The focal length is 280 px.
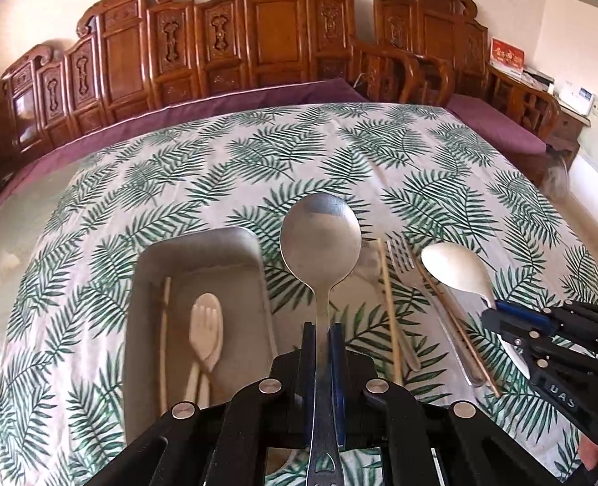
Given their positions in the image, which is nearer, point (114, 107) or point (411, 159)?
point (411, 159)

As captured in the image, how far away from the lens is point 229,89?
1.07 metres

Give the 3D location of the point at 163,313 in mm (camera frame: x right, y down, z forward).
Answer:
(-135, 67, 248)

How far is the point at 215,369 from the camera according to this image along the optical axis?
0.705 feet

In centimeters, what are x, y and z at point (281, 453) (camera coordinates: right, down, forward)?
(-1.7, 15.8, 16.8)

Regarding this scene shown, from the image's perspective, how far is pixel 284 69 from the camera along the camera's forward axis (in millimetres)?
1057

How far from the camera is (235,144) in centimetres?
47.9

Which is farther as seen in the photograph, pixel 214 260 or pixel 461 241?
pixel 461 241

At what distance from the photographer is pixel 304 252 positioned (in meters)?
0.14

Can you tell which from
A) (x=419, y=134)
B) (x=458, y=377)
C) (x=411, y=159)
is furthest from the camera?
(x=419, y=134)

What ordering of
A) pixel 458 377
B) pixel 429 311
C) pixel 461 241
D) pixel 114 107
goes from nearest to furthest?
pixel 458 377 < pixel 429 311 < pixel 461 241 < pixel 114 107

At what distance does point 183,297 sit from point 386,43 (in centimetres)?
135.8

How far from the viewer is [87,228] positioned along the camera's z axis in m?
0.35

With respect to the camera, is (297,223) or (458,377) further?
(458,377)

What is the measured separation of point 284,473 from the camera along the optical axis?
0.16 meters

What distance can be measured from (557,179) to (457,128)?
1.29 meters

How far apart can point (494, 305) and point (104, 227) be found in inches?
18.92

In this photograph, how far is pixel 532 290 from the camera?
0.25m

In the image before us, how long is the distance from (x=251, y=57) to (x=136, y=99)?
1.797 ft

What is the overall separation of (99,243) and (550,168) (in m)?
1.94

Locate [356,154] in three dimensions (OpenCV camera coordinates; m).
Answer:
(0.093, -0.148, 0.441)

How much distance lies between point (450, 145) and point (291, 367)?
557mm

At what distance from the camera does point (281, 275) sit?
11.10 inches
